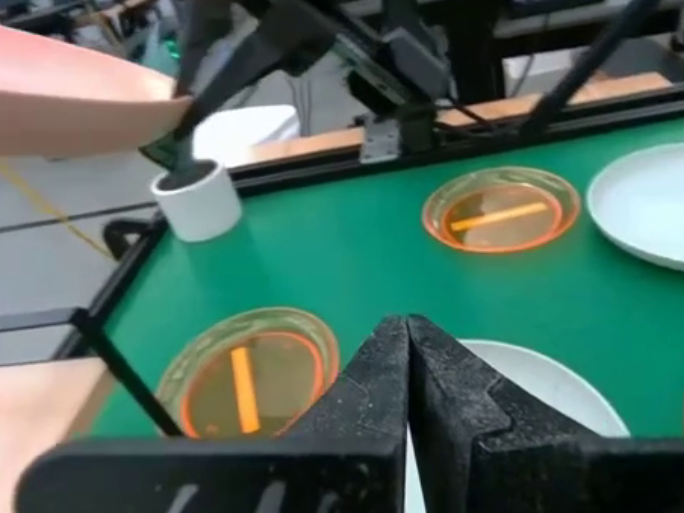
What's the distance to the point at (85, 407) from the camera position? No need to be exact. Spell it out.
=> twenty-four centimetres
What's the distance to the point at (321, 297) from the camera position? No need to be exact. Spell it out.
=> forty-nine centimetres
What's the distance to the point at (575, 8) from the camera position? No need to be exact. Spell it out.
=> eighty-four centimetres
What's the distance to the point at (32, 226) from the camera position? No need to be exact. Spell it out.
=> two hundred ninety-two centimetres
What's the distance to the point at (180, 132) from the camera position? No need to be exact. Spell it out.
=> twenty-one centimetres
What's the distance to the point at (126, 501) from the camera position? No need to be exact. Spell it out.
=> four centimetres
